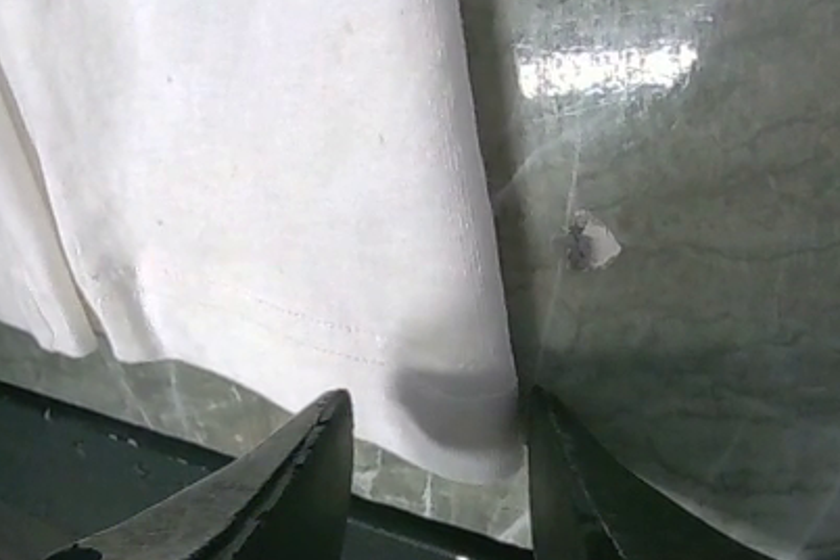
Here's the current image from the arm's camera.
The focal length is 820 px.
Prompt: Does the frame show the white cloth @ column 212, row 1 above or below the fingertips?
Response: Above

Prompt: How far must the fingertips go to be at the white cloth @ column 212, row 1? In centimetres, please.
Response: About 8.2 cm

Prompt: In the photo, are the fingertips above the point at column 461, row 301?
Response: No

